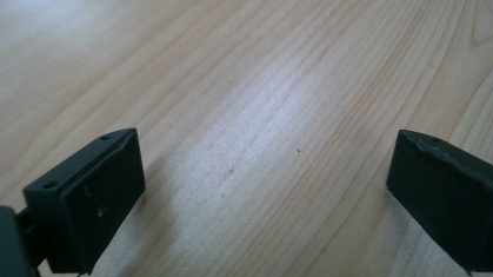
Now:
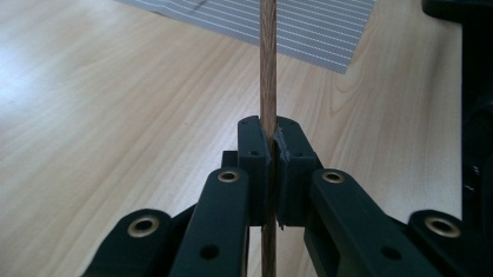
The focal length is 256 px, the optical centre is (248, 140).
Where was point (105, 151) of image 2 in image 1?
[117, 34]
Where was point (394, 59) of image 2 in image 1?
out of view
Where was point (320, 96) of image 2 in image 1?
[456, 14]
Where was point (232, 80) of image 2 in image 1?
out of view
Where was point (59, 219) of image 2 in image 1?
[37, 115]
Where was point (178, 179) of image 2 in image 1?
[215, 93]
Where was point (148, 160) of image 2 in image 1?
[176, 58]
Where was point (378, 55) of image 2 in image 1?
out of view
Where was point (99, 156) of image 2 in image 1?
[108, 39]
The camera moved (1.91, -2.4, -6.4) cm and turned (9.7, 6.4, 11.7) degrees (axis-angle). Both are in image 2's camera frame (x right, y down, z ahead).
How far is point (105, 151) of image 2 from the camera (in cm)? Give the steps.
Match in image 1: (117, 34)
Lens distortion: small
Without the rotation = (117, 34) rotated by (-9.7, -6.4, -11.7) degrees = (71, 108)
Disparity in y = 108 - 151 = -43 px
Pixels from centre = 108 - 140 = -32 px
Depth = (focal length × move down - pixels from centre × move ahead) / disparity = (256 × (-2.4) - (-32) × (-6.4)) / (-43) = (-614.4 - 204.8) / (-43) = -819.2 / (-43) = 19.1 cm
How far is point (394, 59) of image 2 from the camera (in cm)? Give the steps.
Match in image 1: out of view, so can't triangulate
Estimated depth ≈ 25.1 cm
